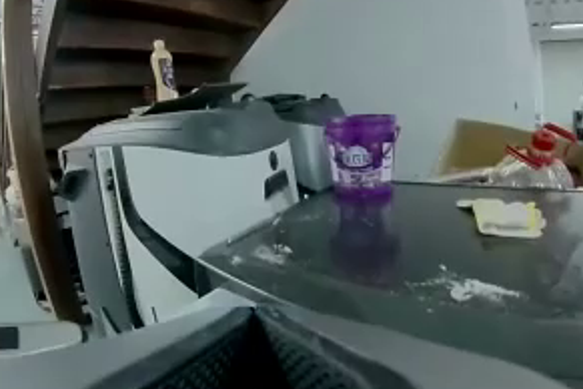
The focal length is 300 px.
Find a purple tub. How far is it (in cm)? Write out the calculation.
Pixel: (359, 143)
Endpoints: (329, 157), (391, 157)
Apparent size = 391 - 329 = 62 px
Actual size: about 13.3 cm
Distance from the camera = focal length * actual size / apparent size = 300 * 13.3 / 62 = 64.4 cm
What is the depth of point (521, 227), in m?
0.344
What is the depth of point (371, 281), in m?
0.317
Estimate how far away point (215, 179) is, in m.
0.658
